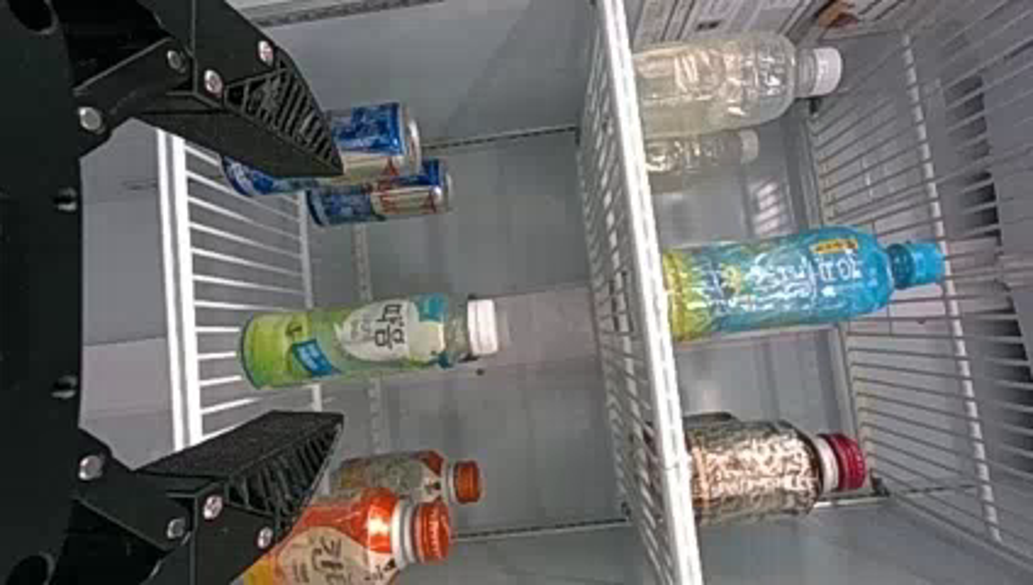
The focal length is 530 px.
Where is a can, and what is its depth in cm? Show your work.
Position in the image: (410, 196)
Edge pixels: (313, 216), (450, 182)
Size in the image = √((450 - 313)² + (216 - 182)²) = 141 px
Physical size ≈ 13.5 cm
Depth = focal length × physical size / size in the image = 530 × 13.5 / 141 = 50.7 cm
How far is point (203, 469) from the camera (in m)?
0.124
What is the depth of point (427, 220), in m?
0.674
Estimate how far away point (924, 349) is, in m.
0.576
